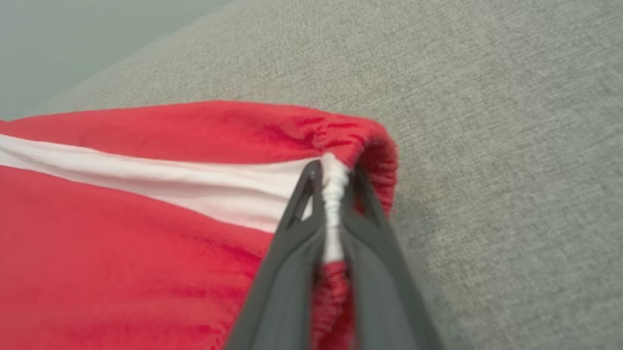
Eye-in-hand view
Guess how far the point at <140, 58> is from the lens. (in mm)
roughly 322 mm
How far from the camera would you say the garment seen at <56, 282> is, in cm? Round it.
roughly 16 cm
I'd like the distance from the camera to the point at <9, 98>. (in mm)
roughly 689 mm
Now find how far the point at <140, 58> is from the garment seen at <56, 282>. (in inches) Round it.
roughly 9 in
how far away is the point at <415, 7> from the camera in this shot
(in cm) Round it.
roughly 18 cm
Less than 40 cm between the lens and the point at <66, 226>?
yes
